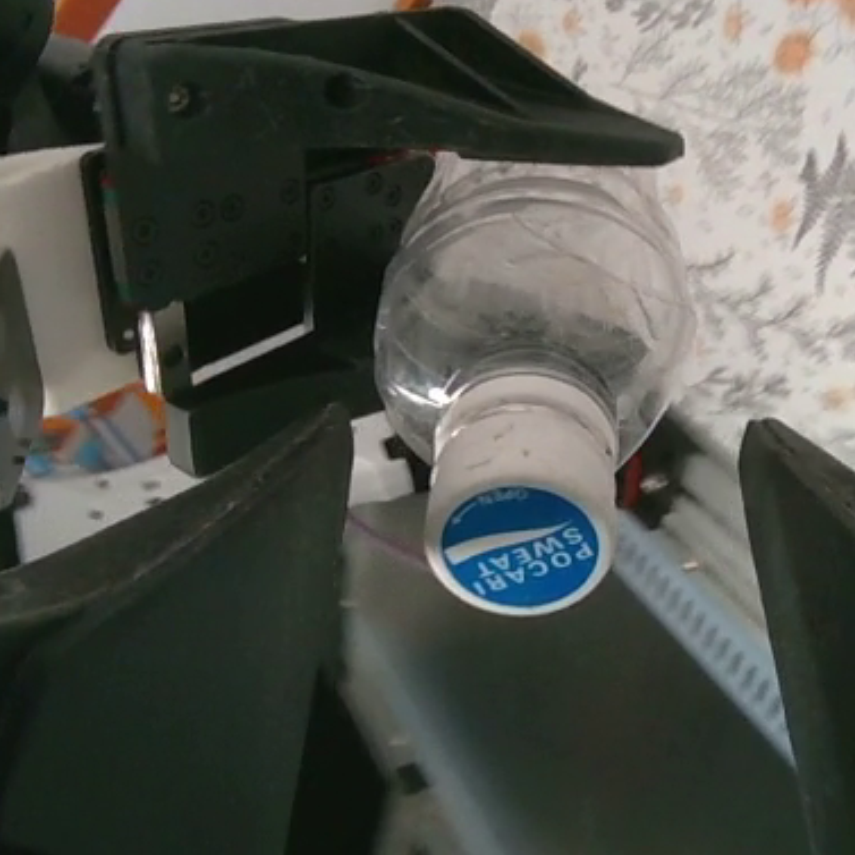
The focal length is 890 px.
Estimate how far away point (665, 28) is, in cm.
51.7
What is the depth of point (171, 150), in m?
0.18
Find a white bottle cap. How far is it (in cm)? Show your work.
Position in the image: (522, 488)
Edge pixels: (518, 613), (523, 375)
Apparent span = √((523 - 518)² + (613 - 375)²) = 238 px
Actual span ≈ 3.8 cm
Depth = focal length · actual span / apparent span = 890 · 3.8 / 238 = 14.2 cm
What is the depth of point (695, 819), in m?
0.55
